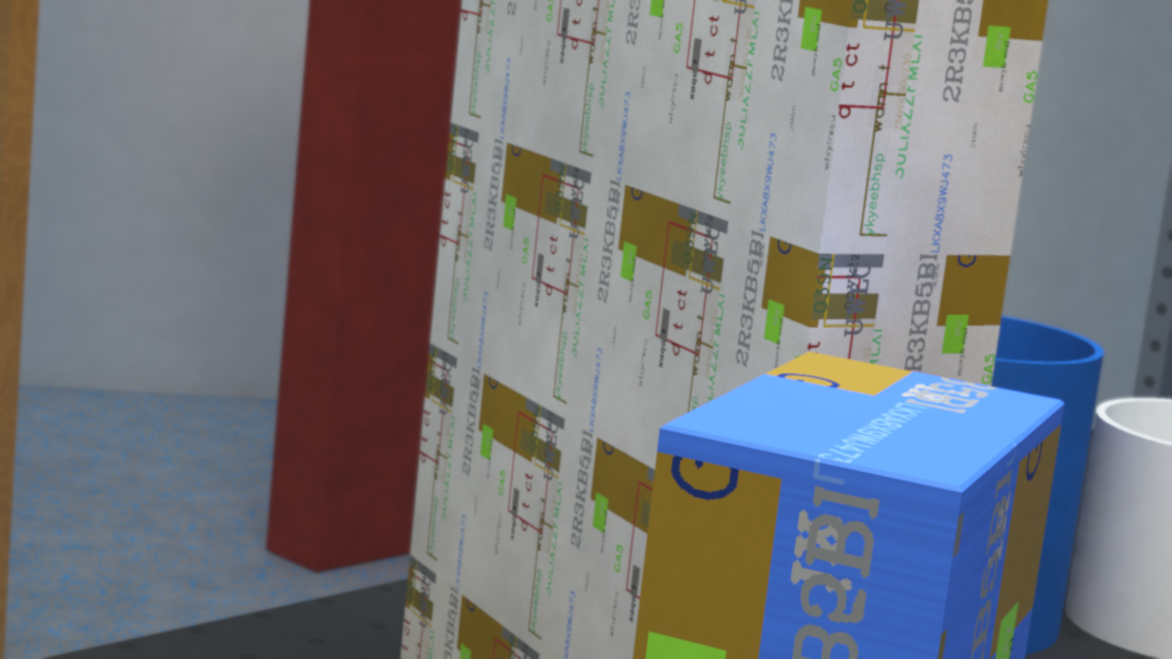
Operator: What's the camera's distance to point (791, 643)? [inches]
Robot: Roughly 17 inches.
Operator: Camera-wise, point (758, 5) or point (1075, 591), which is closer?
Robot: Point (758, 5).
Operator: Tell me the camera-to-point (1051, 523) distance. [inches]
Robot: Roughly 32 inches.
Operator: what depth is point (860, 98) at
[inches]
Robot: Roughly 20 inches.
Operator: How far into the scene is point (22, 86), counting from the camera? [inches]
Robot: Roughly 94 inches.
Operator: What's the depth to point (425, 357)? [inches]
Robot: Roughly 123 inches.
